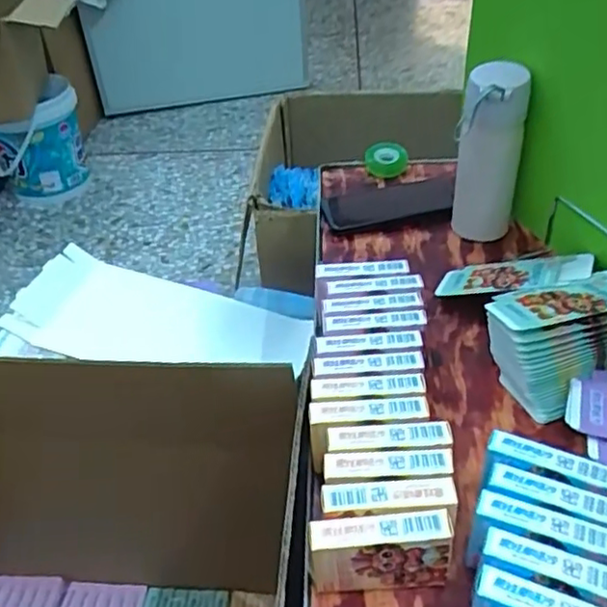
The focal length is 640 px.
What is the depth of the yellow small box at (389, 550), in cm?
44.1
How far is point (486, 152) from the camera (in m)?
0.681
